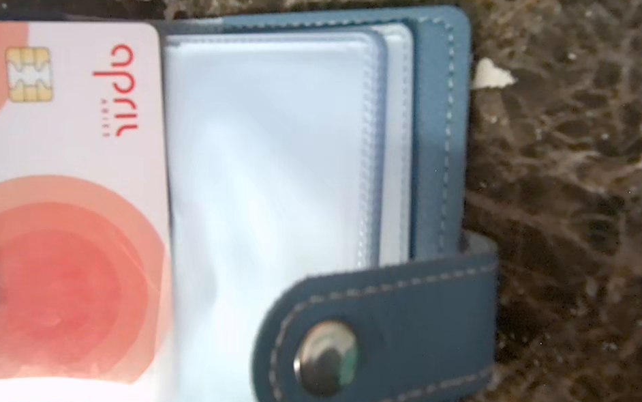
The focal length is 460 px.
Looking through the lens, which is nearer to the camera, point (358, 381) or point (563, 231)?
point (358, 381)

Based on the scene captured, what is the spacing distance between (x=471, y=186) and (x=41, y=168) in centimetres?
9.6

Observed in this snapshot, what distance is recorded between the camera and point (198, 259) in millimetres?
111

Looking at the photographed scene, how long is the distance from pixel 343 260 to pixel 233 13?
0.06 m

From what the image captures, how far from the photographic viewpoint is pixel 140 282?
113mm

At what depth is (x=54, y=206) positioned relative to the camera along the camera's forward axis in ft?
0.36

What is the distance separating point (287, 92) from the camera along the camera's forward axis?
0.321 ft

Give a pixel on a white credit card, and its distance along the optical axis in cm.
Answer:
(42, 173), 10.8 cm

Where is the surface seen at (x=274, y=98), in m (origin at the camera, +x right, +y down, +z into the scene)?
(-0.010, -0.021, 0.099)

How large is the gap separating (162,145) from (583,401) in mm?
102

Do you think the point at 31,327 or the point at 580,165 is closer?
the point at 580,165

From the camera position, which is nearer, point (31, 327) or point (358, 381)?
point (358, 381)

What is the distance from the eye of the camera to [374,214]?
0.313 feet

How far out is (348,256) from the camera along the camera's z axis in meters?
0.10

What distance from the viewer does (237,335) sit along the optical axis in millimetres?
111

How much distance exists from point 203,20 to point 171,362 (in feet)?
0.25

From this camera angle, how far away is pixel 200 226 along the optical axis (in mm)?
110

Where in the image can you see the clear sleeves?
(269,179)

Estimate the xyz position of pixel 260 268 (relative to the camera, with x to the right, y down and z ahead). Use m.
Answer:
(-0.013, 0.013, 0.106)
